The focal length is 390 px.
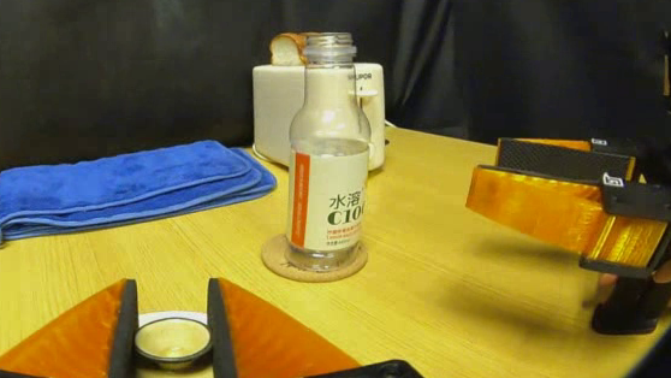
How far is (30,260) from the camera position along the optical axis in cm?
25.9

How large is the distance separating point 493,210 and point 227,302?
0.148 m

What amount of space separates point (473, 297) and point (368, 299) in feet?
0.269

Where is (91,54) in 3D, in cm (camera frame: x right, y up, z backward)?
(-33.3, 21.2, -42.7)

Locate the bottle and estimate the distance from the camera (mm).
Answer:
[330, 158], 253 mm

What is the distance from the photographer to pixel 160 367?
0.342ft

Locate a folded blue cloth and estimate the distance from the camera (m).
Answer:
[126,188], 0.405 m

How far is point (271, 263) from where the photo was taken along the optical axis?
12.14 inches

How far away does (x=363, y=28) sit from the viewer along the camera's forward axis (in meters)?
0.711

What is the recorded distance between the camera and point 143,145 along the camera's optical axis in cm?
53.9

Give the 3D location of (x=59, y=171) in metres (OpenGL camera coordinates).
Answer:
(-0.363, 0.014, -0.418)

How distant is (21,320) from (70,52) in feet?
1.404

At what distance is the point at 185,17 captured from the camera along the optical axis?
495mm

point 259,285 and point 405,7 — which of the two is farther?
point 405,7

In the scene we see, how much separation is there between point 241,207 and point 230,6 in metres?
0.373

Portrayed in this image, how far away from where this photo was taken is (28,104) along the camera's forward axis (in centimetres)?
39.4

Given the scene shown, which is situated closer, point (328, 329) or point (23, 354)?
point (23, 354)

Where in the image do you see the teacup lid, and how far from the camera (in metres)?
(173,342), 0.110 metres

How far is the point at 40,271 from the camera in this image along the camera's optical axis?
0.814ft

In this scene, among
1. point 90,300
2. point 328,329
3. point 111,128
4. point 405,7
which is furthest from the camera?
point 405,7
